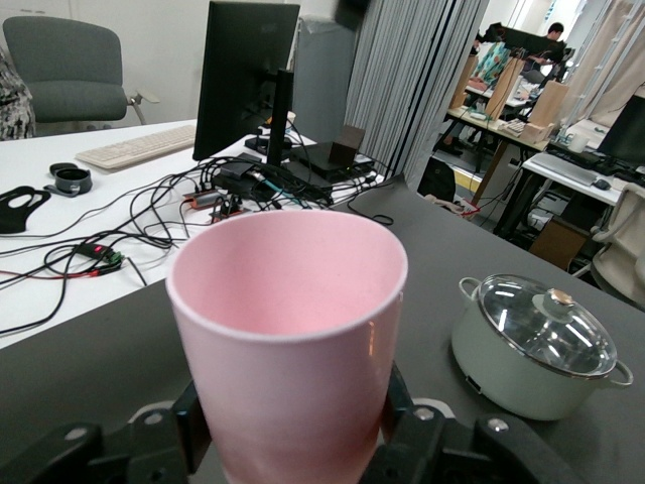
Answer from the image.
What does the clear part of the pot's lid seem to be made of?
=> It seems to be made of glass.
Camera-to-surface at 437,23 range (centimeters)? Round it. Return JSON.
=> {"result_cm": 110}
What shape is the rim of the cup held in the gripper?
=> The rim of the cup is round.
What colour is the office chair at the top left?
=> The office chair is grey.
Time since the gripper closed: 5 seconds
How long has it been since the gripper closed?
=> 5 seconds
